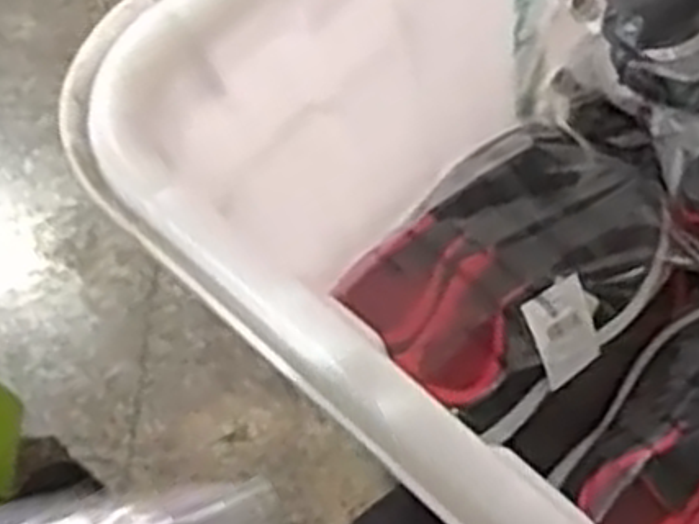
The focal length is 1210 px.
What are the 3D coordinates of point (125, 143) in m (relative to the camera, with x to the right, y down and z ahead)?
(-0.114, -0.062, 0.654)

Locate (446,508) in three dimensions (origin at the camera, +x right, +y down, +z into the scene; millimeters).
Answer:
(45, 111, 543)

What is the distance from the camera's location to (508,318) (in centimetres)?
86.8

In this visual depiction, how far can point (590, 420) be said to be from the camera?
2.973 feet

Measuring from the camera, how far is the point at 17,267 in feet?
4.58

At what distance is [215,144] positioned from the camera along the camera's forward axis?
744 mm

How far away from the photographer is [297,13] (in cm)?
72.0

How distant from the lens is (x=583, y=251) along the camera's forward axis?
886 mm

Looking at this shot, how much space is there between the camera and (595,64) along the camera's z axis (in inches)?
40.52

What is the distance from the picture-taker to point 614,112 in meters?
1.07

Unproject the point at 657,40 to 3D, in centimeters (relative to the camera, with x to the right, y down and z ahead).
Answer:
(24.4, -17.5, 92.9)

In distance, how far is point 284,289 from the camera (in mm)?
610
